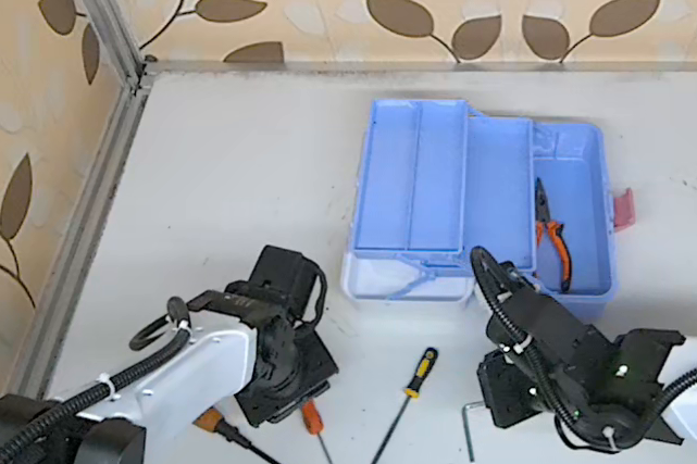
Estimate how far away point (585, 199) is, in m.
1.074
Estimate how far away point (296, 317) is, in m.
0.765
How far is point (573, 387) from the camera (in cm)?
64.9
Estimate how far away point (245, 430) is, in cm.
87.5
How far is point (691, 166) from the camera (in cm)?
111.8
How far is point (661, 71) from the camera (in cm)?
123.7
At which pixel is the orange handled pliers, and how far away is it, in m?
(545, 227), 1.032 m
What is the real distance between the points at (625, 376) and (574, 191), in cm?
46.5
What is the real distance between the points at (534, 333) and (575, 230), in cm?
41.0
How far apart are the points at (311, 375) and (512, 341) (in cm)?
27.5
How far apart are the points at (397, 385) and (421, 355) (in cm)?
4.2
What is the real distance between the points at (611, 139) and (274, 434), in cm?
60.1
